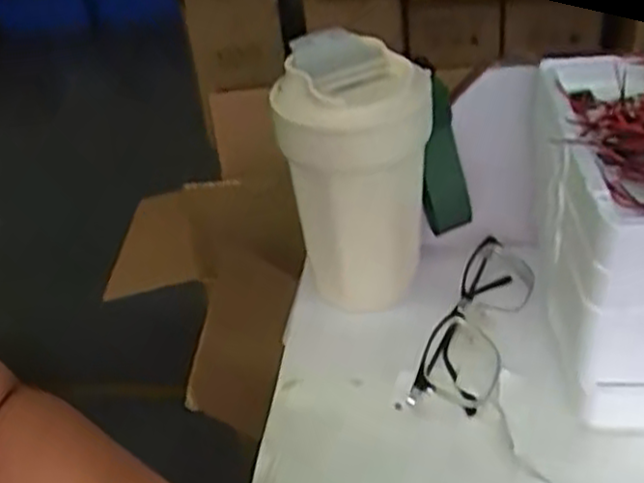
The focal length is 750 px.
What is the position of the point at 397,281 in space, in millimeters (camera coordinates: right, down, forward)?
(47, 25, 468)

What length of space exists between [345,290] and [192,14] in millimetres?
1565

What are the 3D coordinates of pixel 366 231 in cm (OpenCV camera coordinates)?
(2.6, -0.6, 43.9)

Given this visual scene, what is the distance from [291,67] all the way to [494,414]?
0.217 meters

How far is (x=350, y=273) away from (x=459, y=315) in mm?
70

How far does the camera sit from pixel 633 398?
36.4cm

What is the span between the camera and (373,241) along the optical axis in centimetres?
44.4

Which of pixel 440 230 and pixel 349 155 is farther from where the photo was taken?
pixel 440 230

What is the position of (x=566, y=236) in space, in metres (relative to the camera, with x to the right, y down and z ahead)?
(0.118, -0.003, 0.364)

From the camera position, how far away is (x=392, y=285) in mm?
468

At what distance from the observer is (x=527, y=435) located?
37.7 centimetres

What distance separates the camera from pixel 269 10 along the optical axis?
1.848 metres

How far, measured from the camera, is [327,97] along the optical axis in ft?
1.286

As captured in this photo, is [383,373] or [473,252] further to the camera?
[473,252]

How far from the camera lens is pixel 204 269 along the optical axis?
95.9cm

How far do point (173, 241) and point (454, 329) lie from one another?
63.8 centimetres

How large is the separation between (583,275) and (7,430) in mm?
288

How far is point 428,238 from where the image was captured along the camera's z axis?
503 millimetres

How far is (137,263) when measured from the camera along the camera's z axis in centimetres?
104.1

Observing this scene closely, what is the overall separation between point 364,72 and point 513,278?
0.540 ft

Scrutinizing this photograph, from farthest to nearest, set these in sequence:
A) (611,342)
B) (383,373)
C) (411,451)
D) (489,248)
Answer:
(489,248) > (383,373) > (411,451) > (611,342)

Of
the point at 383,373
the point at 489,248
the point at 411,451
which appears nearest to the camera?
the point at 411,451
